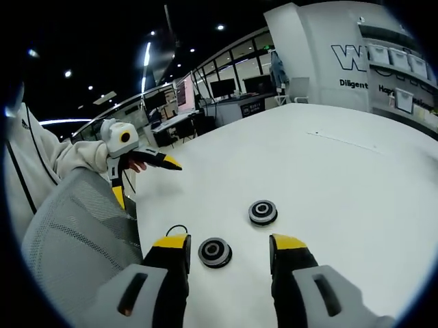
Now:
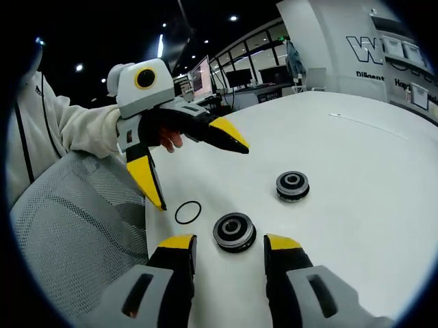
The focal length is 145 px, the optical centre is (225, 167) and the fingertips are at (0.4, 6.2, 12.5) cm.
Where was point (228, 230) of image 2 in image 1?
[209, 252]
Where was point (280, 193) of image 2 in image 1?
[252, 220]
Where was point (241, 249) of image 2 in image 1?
[221, 265]
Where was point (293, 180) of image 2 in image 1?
[263, 209]
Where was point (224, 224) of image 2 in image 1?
[206, 247]
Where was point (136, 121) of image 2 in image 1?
[117, 161]
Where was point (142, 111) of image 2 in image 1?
[121, 154]
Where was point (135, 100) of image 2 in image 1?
[119, 149]
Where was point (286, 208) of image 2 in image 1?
[258, 232]
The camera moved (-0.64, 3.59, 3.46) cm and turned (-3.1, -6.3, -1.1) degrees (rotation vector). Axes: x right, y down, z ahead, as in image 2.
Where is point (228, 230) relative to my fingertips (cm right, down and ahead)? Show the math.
Match in image 1: (209, 252)
Lens distortion: too large to triangulate
Depth: about 13.4 cm
Right of the camera: about 0.2 cm
Down from the camera: about 6.2 cm
Offset = (right, down, depth) - fingertips = (0.2, 6.2, 13.4) - (0.4, 6.2, 12.5) = (-0.2, 0.0, 0.9) cm
Would the fingertips close on that exact spot? maybe
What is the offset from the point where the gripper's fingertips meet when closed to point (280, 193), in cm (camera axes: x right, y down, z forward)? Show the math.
Match in image 1: (252, 220)
Lens distortion: too large to triangulate
Depth: about 16.6 cm
Right of the camera: about 6.6 cm
Down from the camera: about 3.1 cm
Offset = (right, down, depth) - fingertips = (6.6, 3.1, 16.6) - (0.4, 6.2, 12.5) = (6.2, -3.1, 4.1) cm
Would the fingertips close on that exact spot? no
